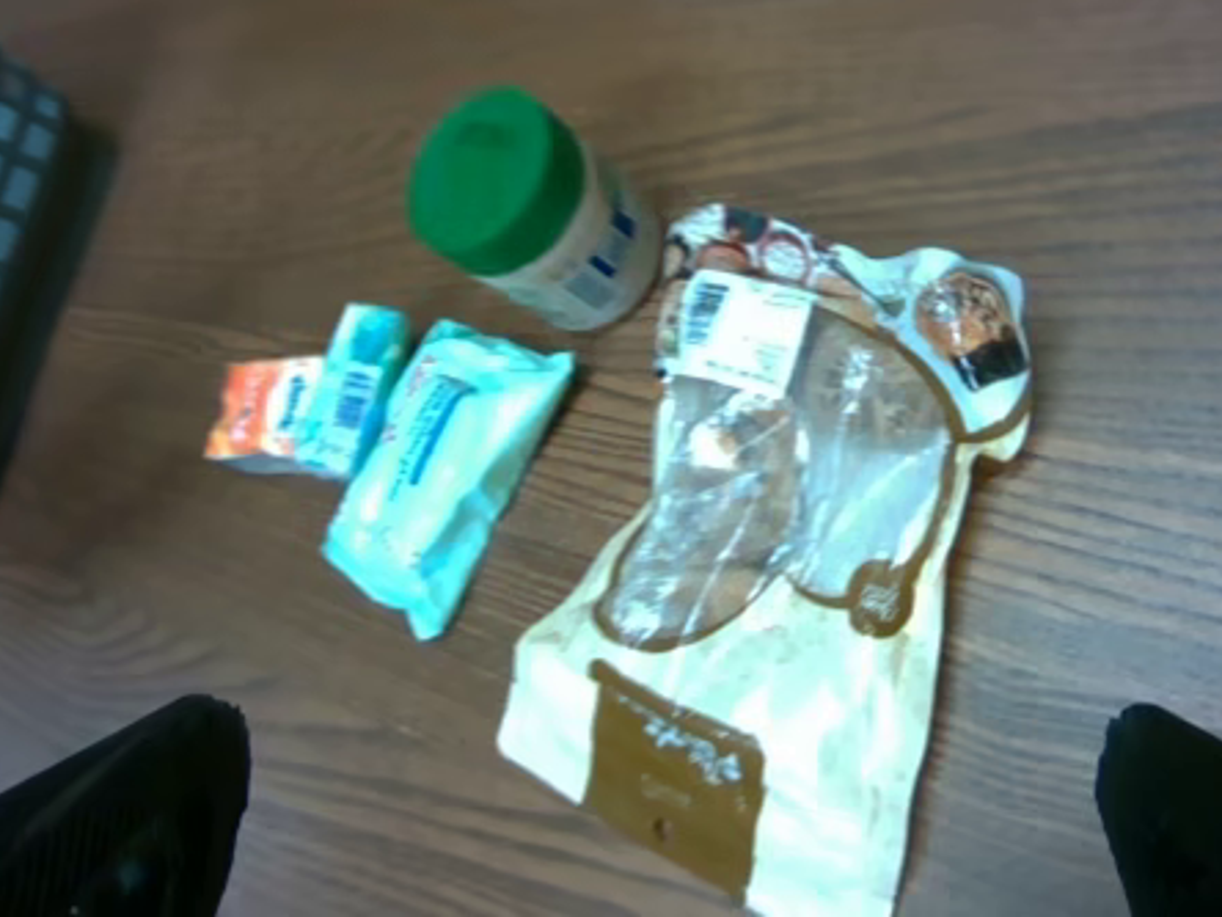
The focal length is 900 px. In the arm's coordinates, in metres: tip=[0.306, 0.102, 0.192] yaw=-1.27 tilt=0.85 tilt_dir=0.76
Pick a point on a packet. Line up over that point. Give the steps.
Packet: pixel (725, 692)
Going straight down, the gripper lands at: (981, 719)
Offset right in the picture ≈ -0.071 m
Offset up in the picture ≈ 0.007 m
Picture right, in the arm's axes = (cos(yaw), sin(yaw)) = (cos(-1.27), sin(-1.27)) = (0.296, -0.955)
Picture up, in the arm's axes = (-sin(yaw), cos(yaw)) = (0.955, 0.296)
Move = offset right × picture right + offset up × picture up = -0.071 × (0.296, -0.955) + 0.007 × (0.955, 0.296) = (-0.014, 0.070) m
Target = tip + move = (0.306, 0.102) + (-0.014, 0.070) = (0.292, 0.172) m
Length of the move = √((-0.014)² + 0.070²) = 0.071 m
Lined up before moving (within 0.02 m)? 0.071 ≥ 0.02, so no
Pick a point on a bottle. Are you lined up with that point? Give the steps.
Bottle: pixel (529, 213)
Going straight down, the gripper lands at: (981, 719)
Offset right in the picture ≈ -0.120 m
Offset up in the picture ≈ 0.162 m
Picture right, in the arm's axes = (cos(yaw), sin(yaw)) = (cos(-1.27), sin(-1.27)) = (0.296, -0.955)
Picture up, in the arm's axes = (-sin(yaw), cos(yaw)) = (0.955, 0.296)
Move = offset right × picture right + offset up × picture up = -0.120 × (0.296, -0.955) + 0.162 × (0.955, 0.296) = (0.119, 0.163) m
Target = tip + move = (0.306, 0.102) + (0.119, 0.163) = (0.425, 0.265) m
Length of the move = √(0.119² + 0.163²) = 0.202 m
Lined up (within 0.02 m)? 0.202 ≥ 0.02, so no
